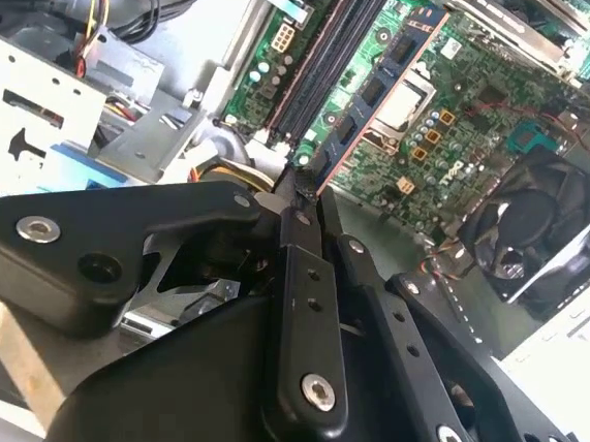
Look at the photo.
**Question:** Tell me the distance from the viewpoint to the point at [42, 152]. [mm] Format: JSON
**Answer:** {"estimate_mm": 209}

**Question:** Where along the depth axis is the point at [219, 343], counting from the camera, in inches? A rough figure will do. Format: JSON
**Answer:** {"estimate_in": 3}

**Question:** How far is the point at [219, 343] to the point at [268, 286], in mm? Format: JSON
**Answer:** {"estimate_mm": 30}

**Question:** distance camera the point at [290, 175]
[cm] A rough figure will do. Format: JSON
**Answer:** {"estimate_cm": 16}

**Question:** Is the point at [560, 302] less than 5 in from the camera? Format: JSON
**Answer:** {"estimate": false}

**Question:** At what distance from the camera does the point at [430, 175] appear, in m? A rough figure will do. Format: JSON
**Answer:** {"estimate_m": 0.37}

